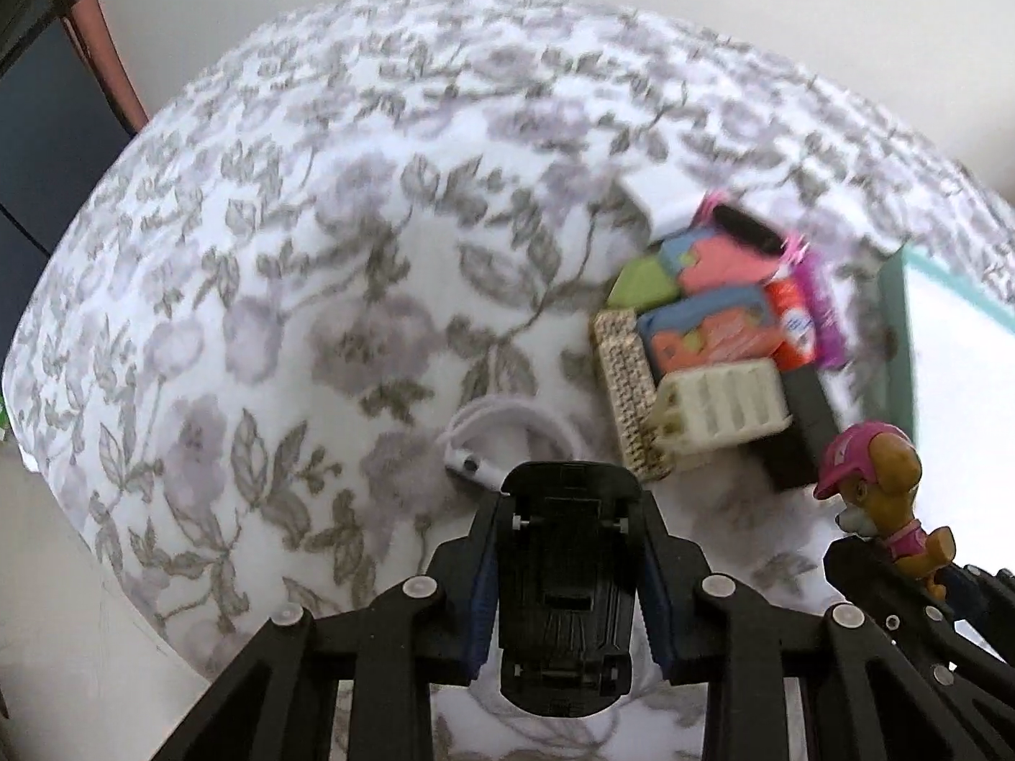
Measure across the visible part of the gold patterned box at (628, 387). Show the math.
Actual span ≈ 8.0 cm
Edge pixels: (608, 310), (653, 480)
Span in pixels = √((653 − 608)² + (480 − 310)²) = 176 px
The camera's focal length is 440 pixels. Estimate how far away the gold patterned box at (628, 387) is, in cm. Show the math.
Depth = focal length × actual span / span in pixels = 440 × 8.0 / 176 = 20.0 cm
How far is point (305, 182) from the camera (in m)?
0.243
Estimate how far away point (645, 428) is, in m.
0.190
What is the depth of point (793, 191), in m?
0.258
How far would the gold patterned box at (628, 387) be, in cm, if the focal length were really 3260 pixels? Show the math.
Depth = focal length × actual span / span in pixels = 3260 × 8.0 / 176 = 148.2 cm
